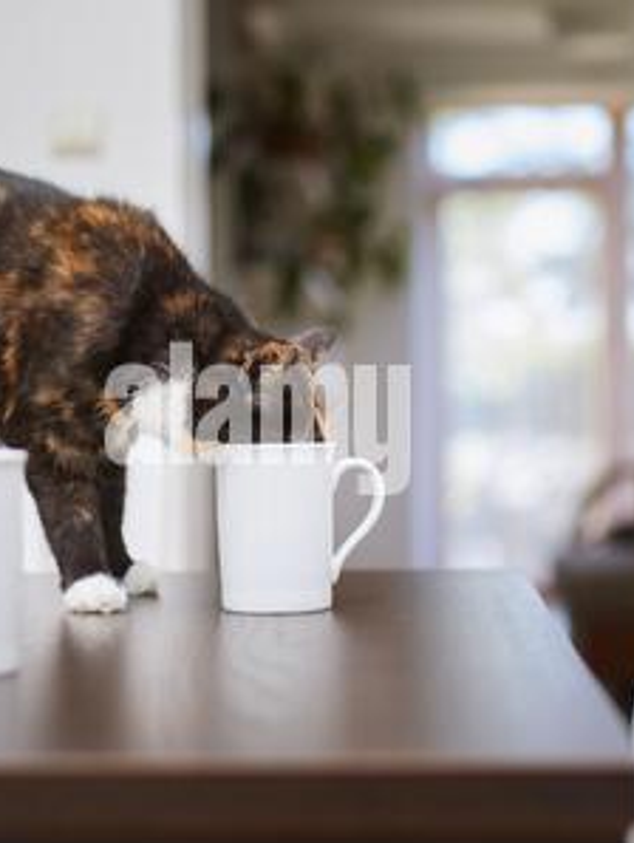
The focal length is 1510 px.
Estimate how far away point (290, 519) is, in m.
0.969
